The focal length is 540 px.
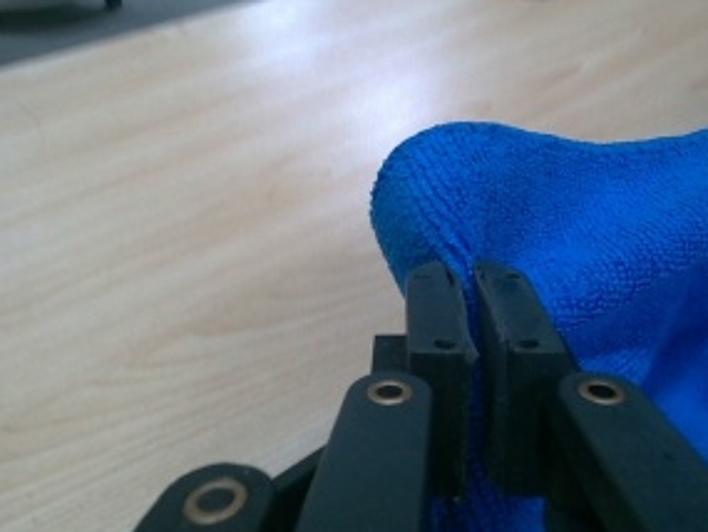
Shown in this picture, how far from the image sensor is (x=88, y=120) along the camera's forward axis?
0.291 m

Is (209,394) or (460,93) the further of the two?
(460,93)

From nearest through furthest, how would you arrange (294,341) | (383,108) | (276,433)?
(276,433)
(294,341)
(383,108)

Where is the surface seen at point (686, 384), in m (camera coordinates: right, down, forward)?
(0.112, 0.040, 0.170)

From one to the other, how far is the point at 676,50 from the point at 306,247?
0.267 meters

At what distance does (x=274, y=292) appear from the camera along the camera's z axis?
21.0cm

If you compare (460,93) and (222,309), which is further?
(460,93)

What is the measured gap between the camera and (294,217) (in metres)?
0.236

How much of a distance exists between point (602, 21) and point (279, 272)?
284mm

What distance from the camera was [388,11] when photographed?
1.185 feet

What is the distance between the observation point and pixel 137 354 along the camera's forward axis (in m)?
0.195

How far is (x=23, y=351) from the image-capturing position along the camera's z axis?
0.199 meters

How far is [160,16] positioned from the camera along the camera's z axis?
1.625 metres

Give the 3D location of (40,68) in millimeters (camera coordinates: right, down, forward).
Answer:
(-179, -114, 327)

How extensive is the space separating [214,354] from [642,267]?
0.461 ft

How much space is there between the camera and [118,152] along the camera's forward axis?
10.70 inches

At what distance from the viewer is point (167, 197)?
0.248 m

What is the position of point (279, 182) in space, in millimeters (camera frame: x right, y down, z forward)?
(-33, -38, 251)

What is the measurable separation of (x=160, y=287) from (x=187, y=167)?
2.83 inches

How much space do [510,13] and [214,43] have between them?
0.633 feet

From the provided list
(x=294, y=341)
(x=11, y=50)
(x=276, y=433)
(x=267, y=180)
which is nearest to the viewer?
(x=276, y=433)

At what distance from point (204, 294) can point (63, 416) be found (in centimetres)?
6.1

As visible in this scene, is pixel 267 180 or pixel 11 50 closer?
pixel 267 180
